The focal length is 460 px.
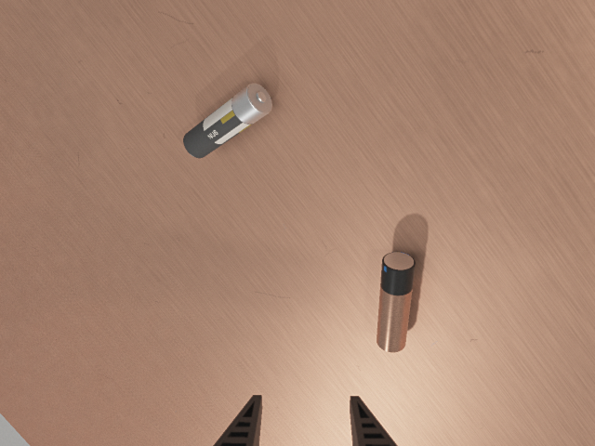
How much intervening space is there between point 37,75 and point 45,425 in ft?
1.933

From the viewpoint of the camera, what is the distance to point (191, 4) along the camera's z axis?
7.78 inches

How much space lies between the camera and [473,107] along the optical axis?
161 mm

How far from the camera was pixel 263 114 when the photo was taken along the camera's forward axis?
0.639ft

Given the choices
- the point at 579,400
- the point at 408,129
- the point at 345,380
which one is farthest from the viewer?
the point at 345,380

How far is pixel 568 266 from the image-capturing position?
0.563 ft

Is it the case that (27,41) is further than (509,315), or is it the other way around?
(27,41)

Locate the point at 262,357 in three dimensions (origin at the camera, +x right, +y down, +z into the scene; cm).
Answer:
(-2.3, 8.9, 30.2)

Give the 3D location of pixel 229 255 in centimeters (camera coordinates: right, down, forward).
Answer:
(-4.0, 1.9, 26.8)

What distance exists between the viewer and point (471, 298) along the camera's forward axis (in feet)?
0.655

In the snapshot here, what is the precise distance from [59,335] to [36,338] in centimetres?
6.1

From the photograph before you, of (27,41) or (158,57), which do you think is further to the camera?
(27,41)

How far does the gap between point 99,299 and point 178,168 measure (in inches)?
7.36

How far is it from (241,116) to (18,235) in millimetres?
304

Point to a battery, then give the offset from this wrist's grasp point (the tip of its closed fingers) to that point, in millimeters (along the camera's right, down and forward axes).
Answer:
(394, 300), offset (41, -19, 66)

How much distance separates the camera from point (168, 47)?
0.706 feet

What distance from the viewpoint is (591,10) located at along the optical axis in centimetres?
13.2

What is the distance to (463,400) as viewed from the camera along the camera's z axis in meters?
0.232
